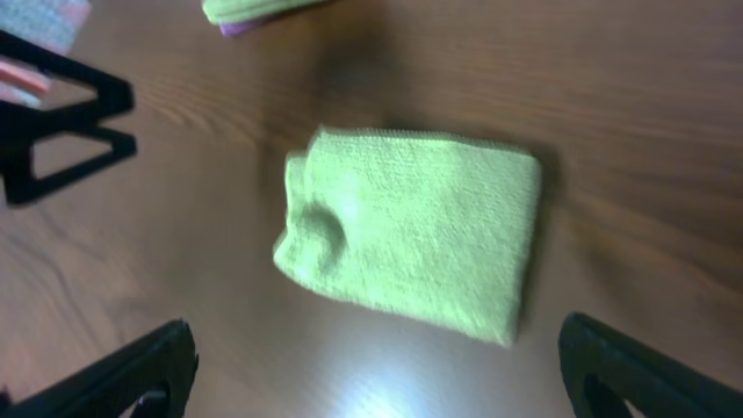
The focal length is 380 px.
Seen from the wrist camera, the cloth seen at column 406, row 238 is offset from the fingertips by 22 millimeters to the right.
The picture puts the cloth seen at column 406, row 238 at a depth of 219 millimeters.
